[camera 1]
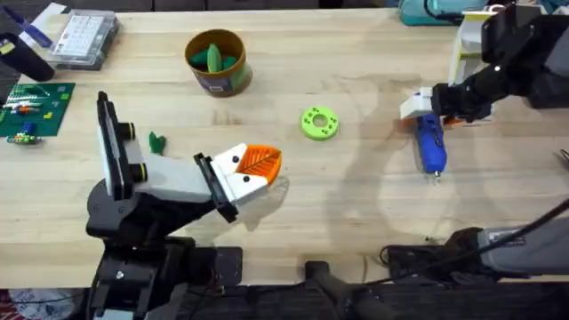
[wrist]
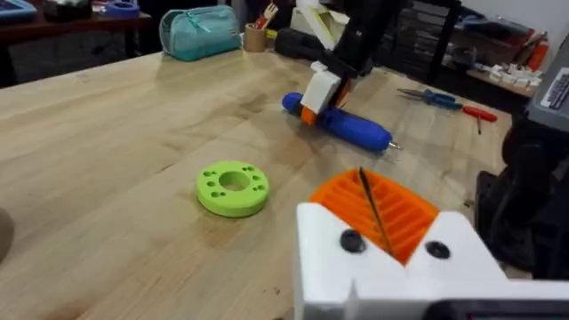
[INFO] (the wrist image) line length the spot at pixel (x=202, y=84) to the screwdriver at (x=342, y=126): 293mm
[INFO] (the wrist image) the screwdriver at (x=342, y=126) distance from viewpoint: 548mm
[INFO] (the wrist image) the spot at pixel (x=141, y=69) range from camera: 652mm
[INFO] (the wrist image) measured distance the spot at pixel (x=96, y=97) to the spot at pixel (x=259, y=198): 355mm
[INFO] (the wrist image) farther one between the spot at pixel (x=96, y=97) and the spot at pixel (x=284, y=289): The spot at pixel (x=96, y=97)
